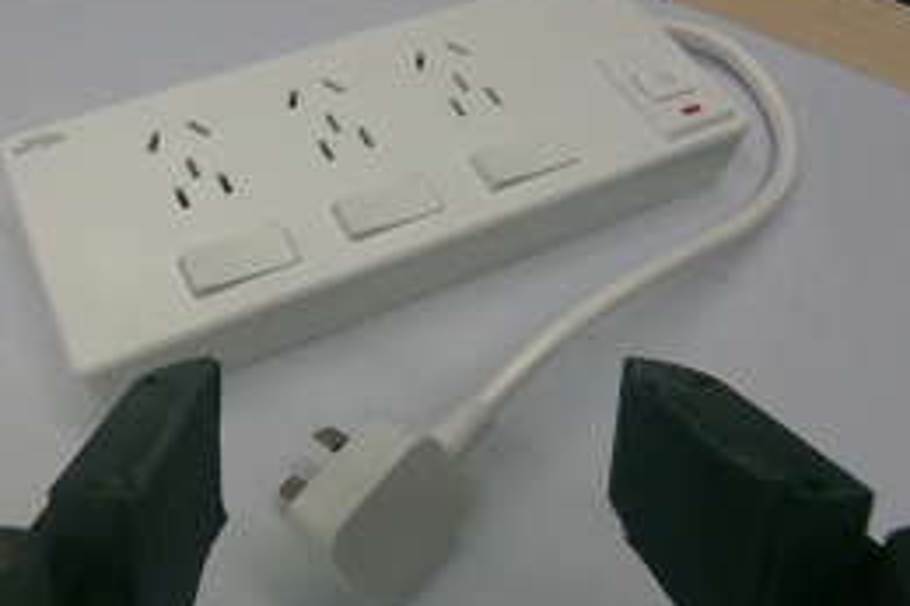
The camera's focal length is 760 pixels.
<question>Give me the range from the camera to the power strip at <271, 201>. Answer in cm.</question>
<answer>21.3</answer>
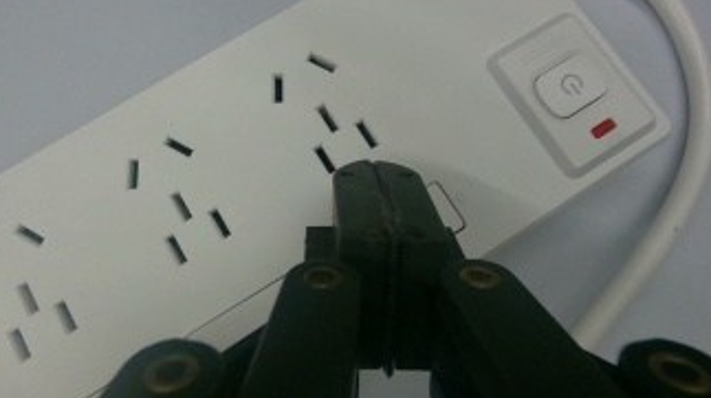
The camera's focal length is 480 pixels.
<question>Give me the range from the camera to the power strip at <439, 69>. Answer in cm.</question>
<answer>13.0</answer>
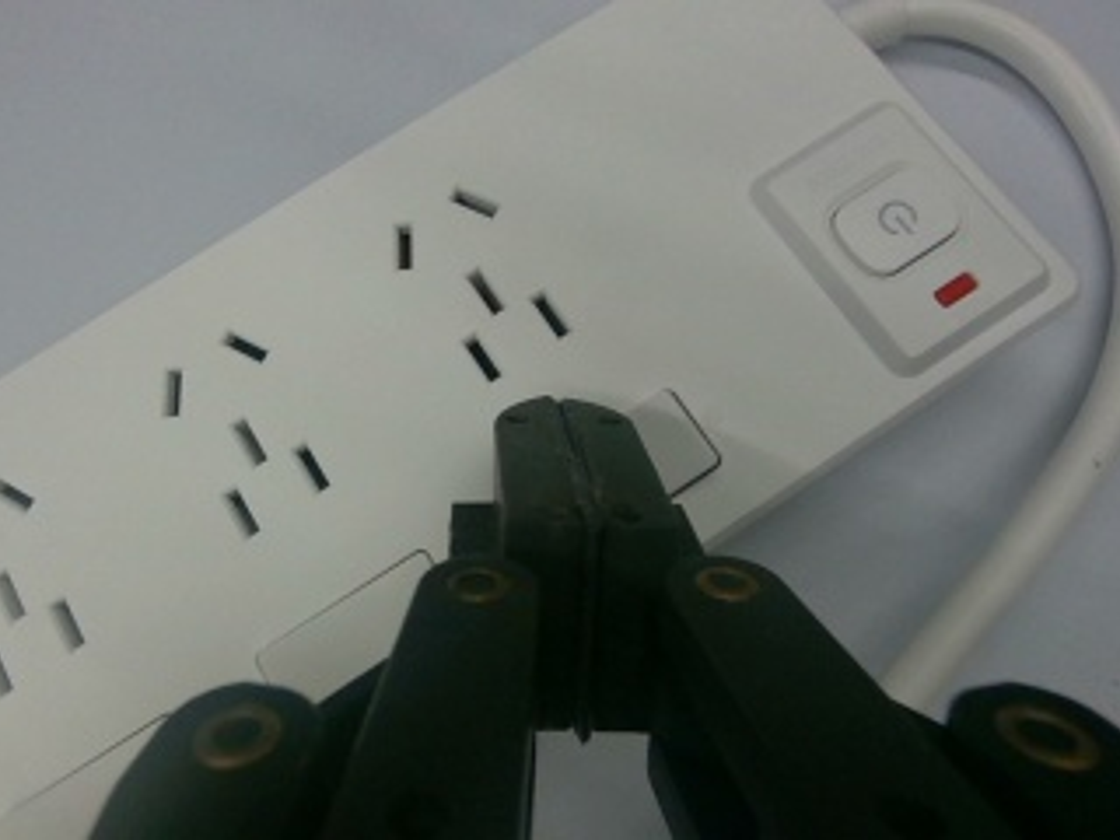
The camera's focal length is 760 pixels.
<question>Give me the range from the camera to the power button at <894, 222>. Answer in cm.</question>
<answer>11.6</answer>
